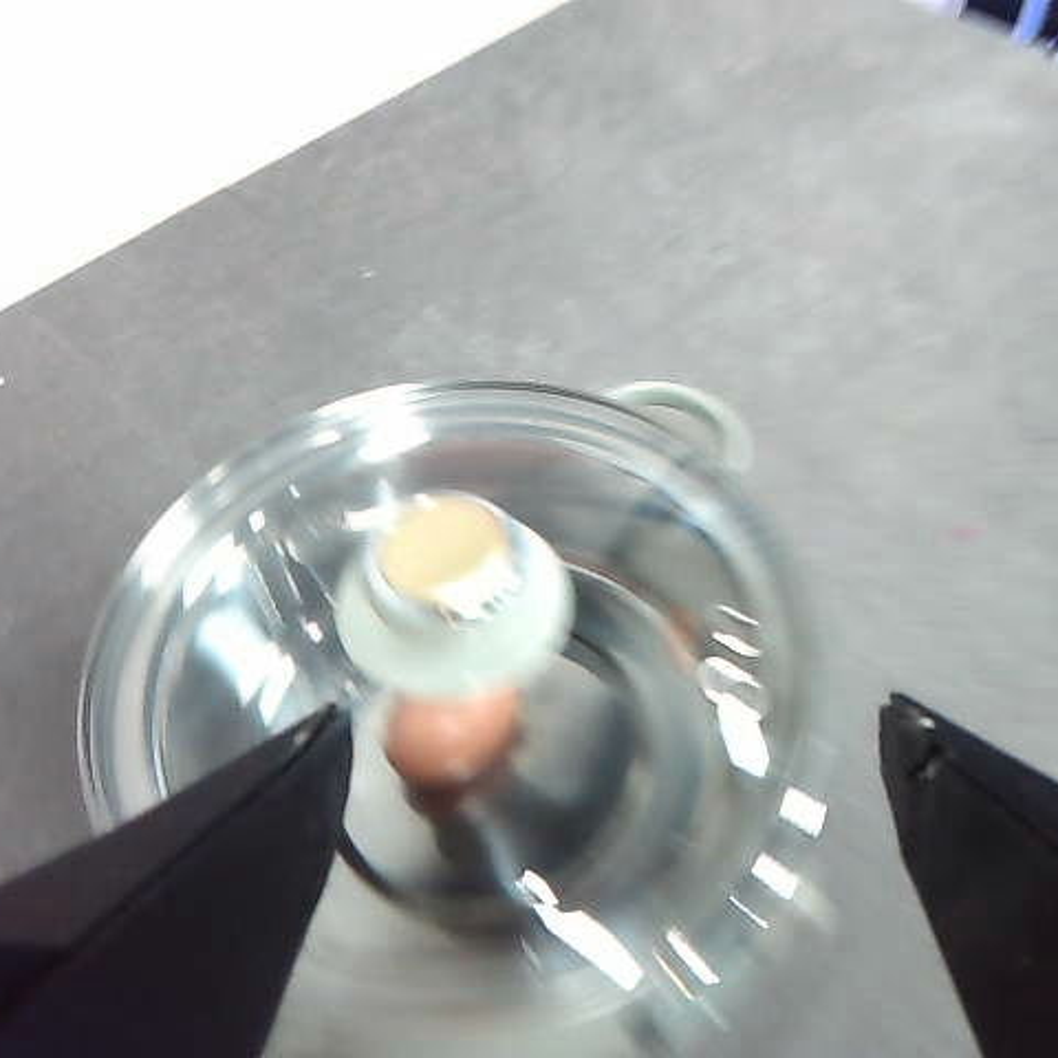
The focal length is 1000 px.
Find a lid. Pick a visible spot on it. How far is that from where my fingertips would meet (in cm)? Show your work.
Where the fingertips would meet: pixel (615, 732), depth ≈ 13.3 cm
Lid: pixel (591, 948), depth ≈ 28.0 cm
Ahead = object depth − fingertip depth = 28.0 − 13.3 = 14.7 cm
Right of the fingertips ≈ -0.7 cm
Down from the fingertips ≈ 9.0 cm
Total distance = √(ahead² + right² + down²) = √(14.7² + (-0.7)² + 9.0²) = 17.3 cm
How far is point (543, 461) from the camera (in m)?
0.412
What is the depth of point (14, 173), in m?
0.584
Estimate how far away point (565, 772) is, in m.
0.437
